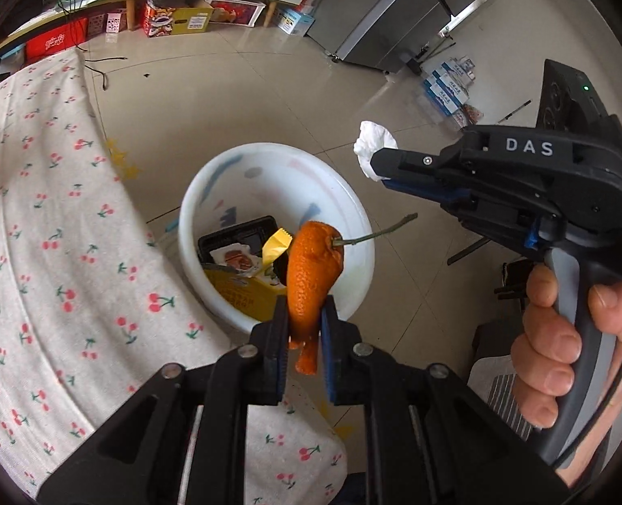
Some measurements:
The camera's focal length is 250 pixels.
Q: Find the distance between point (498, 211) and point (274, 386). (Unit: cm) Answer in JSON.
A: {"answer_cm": 15.4}
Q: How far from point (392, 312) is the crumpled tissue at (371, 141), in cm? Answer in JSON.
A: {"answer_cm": 61.8}
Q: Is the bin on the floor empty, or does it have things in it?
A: It has some packaging and other rubbish in it.
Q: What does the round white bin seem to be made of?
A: Plastic
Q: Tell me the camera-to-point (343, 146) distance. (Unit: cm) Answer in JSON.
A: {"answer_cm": 82.3}
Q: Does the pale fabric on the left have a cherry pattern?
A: Yes, it does.
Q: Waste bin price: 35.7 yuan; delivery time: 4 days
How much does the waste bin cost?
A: 35.7 yuan
